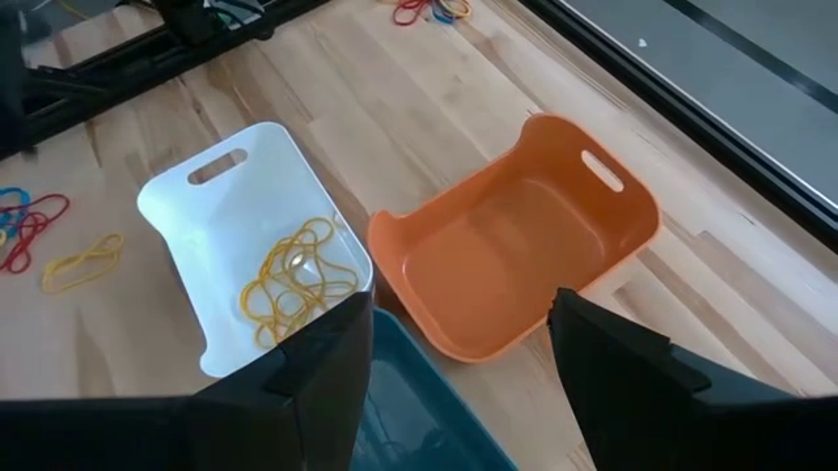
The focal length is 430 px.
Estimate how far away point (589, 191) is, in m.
0.386
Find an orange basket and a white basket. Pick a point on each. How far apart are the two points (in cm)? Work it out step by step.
Orange basket: pixel (545, 220), depth ≈ 40.8 cm
White basket: pixel (223, 217), depth ≈ 42.4 cm
Difference in the image plane ≈ 31.8 cm
Depth difference = 42.4 - 40.8 = 1.6 cm
Total distance = √(difference in the image plane² + depth difference²) = √(31.8² + 1.6²) = 31.8 cm
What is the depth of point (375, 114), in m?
0.486
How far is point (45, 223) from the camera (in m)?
0.449
